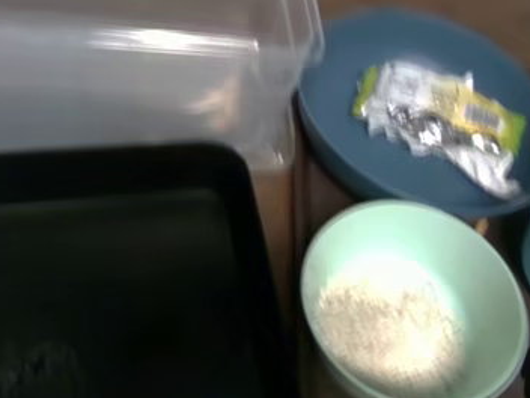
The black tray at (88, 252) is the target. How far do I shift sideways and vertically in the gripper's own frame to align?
left 4.8 in; down 3.2 in
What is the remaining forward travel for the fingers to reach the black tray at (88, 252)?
roughly 6.6 in
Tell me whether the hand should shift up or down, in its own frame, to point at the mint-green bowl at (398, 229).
down
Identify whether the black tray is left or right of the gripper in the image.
left
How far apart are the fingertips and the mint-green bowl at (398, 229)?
roughly 8.3 in
